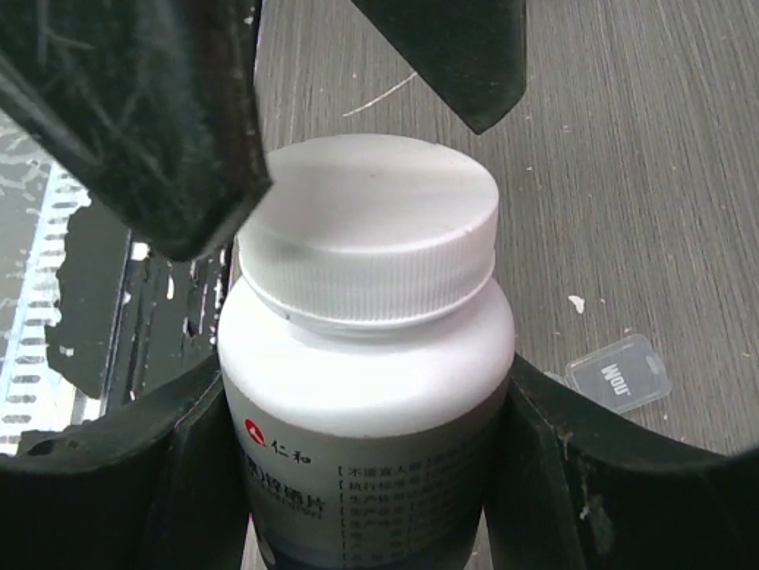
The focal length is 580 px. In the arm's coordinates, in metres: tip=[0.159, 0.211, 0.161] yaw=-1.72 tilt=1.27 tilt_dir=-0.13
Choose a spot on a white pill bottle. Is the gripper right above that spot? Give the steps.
White pill bottle: at (365, 328)
Spot straight below the gripper: (367, 342)
Error right in the image ≈ 0.007 m
Error up in the image ≈ -0.017 m (measured parallel to the ground, though from here the point appears above the landing spot)
Image right, in the arm's axes = (cos(yaw), sin(yaw)) = (cos(-1.72), sin(-1.72)) = (-0.149, -0.989)
Image up, in the arm's axes = (-sin(yaw), cos(yaw)) = (0.989, -0.149)
Move = error right × image right + error up × image up = 0.007 × (-0.149, -0.989) + (-0.017) × (0.989, -0.149) = (-0.018, -0.004) m
New position = tip + move = (0.159, 0.211) + (-0.018, -0.004) = (0.141, 0.207) m
Length of the move = √((-0.018)² + (-0.004)²) = 0.018 m
Lined up (within 0.02 m)? 0.018 < 0.02, so yes
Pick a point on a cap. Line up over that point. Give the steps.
Cap: at (372, 230)
Spot straight below the gripper: (367, 342)
Error right in the image ≈ 0.009 m
Error up in the image ≈ -0.006 m (measured parallel to the ground, though from here the point appears above the landing spot)
Image right, in the arm's axes = (cos(yaw), sin(yaw)) = (cos(-1.72), sin(-1.72)) = (-0.149, -0.989)
Image up, in the arm's axes = (-sin(yaw), cos(yaw)) = (0.989, -0.149)
Move = error right × image right + error up × image up = 0.009 × (-0.149, -0.989) + (-0.006) × (0.989, -0.149) = (-0.007, -0.008) m
New position = tip + move = (0.159, 0.211) + (-0.007, -0.008) = (0.152, 0.203) m
Length of the move = √((-0.007)² + (-0.008)²) = 0.011 m
Lined up before the move (within 0.02 m)? 0.011 < 0.02, so yes
